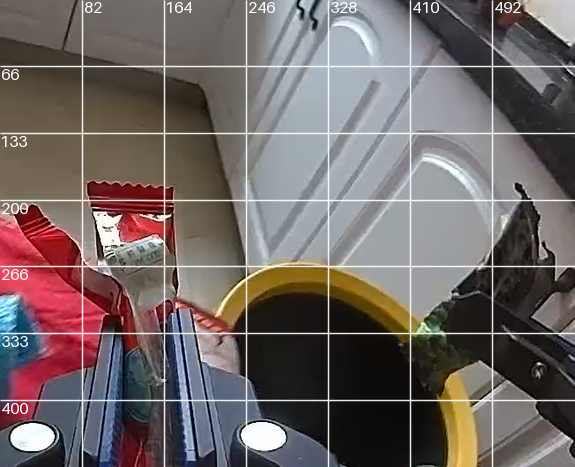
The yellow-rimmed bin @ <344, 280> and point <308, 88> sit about fifty-eight centimetres from each other.
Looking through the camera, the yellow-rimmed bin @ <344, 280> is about fifty-two centimetres away.
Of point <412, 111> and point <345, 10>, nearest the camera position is point <412, 111>.
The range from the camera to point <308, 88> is one hundred one centimetres.
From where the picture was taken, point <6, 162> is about one hundred twelve centimetres away.
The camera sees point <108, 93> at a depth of one hundred forty-nine centimetres.
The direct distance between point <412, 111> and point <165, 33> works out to ninety-four centimetres.
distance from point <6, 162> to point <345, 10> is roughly eighty-two centimetres
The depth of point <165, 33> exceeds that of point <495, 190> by eighty-four centimetres.
